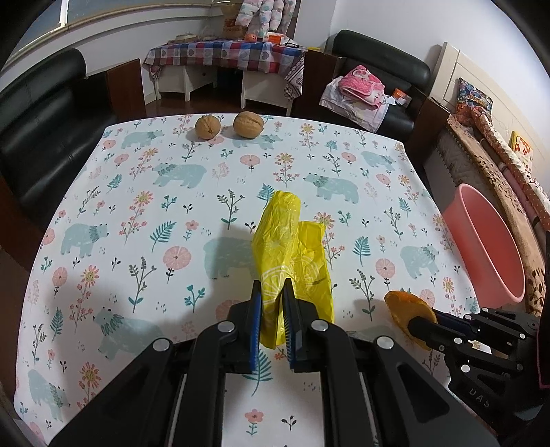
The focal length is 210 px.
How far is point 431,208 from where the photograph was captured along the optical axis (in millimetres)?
231

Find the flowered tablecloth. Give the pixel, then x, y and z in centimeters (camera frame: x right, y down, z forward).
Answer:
(138, 206), at (-13.2, -2.6, 17.6)

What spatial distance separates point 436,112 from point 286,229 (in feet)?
4.323

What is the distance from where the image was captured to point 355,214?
21.0 cm

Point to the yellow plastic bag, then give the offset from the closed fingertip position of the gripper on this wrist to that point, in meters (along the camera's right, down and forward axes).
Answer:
(287, 248), offset (0.009, -0.026, -0.008)

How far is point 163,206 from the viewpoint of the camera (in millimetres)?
181

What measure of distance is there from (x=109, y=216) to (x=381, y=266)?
267 millimetres

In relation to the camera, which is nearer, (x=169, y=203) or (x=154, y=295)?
(x=154, y=295)

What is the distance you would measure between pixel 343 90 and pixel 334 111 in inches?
5.61

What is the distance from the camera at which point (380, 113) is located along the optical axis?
93.5 cm

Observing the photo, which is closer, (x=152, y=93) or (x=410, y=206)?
(x=410, y=206)

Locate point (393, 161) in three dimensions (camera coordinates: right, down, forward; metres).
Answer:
(0.195, -0.117, 0.289)

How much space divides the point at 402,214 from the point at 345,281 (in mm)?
130

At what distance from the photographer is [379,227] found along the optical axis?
20.5cm

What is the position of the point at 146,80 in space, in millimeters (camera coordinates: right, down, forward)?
(-1092, -1313, 1218)

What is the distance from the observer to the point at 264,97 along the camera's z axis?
49.54 inches

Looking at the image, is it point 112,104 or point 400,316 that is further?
point 112,104

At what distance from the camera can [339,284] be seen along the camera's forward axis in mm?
162

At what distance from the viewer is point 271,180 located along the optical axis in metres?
0.219
